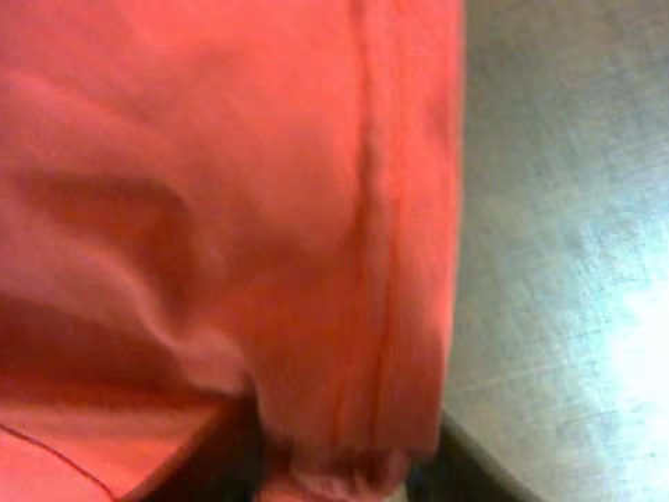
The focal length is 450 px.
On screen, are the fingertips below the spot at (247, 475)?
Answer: no
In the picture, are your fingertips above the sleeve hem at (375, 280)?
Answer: no
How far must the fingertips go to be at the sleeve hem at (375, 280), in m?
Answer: approximately 0.033 meters
